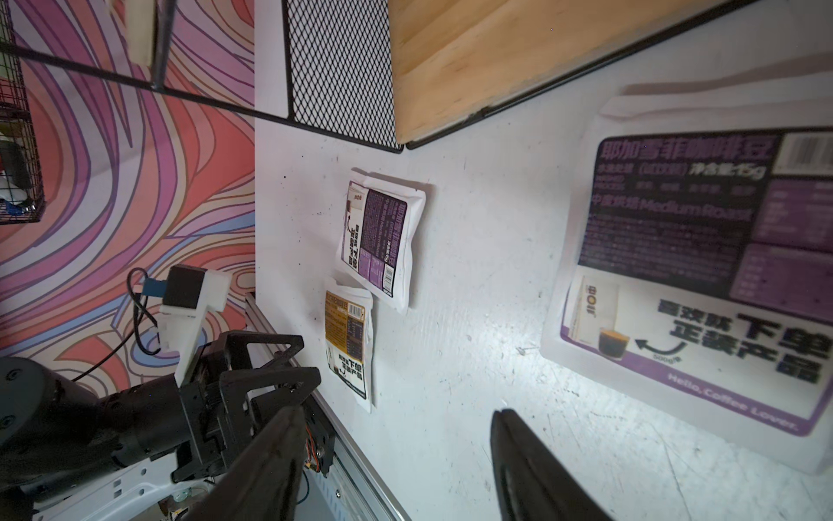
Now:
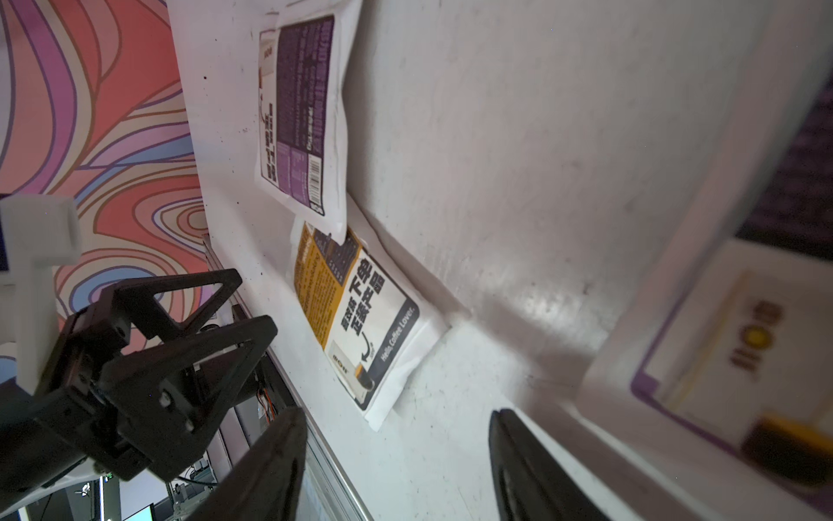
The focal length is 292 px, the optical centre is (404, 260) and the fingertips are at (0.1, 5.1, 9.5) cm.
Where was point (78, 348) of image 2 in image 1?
[203, 364]
